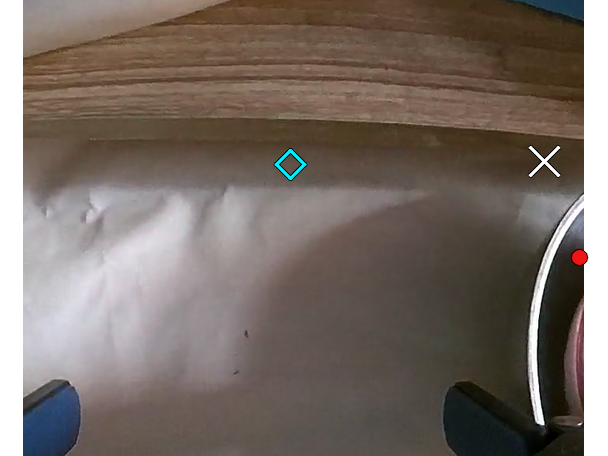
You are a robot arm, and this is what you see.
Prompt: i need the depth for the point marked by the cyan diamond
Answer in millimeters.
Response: 200 mm

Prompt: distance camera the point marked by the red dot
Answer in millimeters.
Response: 159 mm

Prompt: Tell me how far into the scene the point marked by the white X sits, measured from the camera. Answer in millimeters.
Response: 205 mm

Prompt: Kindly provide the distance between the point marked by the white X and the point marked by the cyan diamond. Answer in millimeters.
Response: 96 mm

